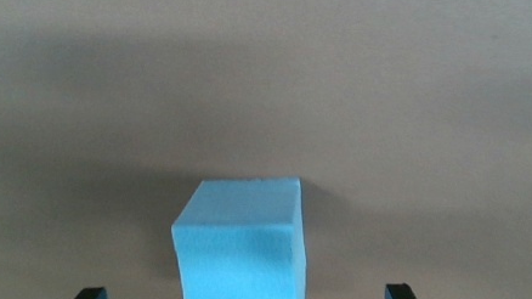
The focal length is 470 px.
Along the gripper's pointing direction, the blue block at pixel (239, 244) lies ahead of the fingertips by 49 mm.
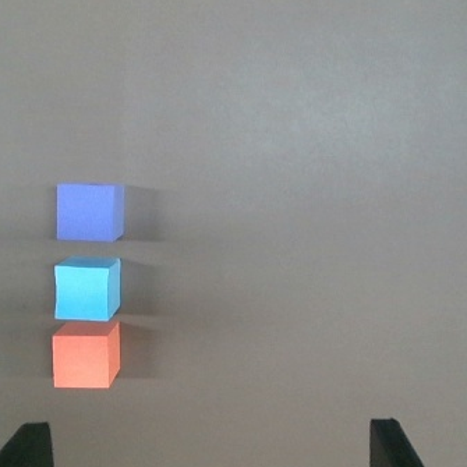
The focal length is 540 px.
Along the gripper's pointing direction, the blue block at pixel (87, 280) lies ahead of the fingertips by 415 mm.
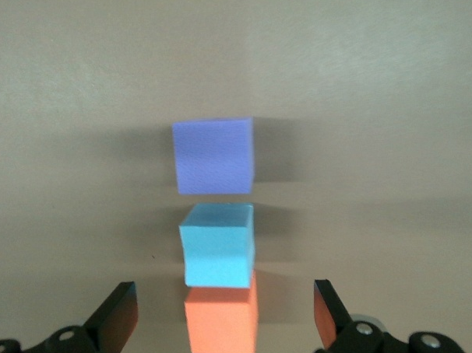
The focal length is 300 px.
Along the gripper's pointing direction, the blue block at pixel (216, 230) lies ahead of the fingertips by 87 mm.
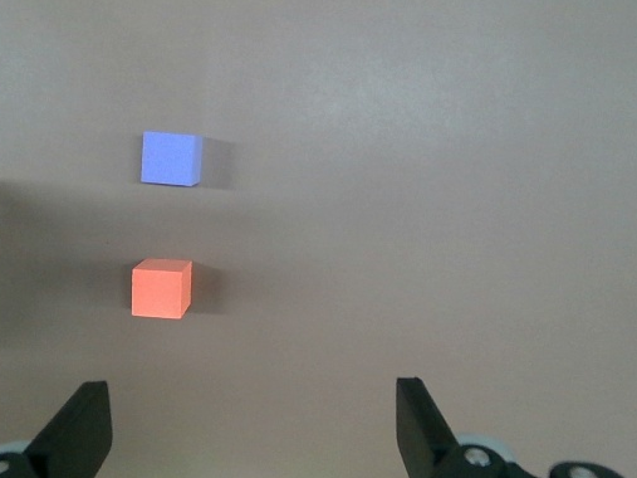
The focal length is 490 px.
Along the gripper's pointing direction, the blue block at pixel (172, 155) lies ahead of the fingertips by 419 mm.
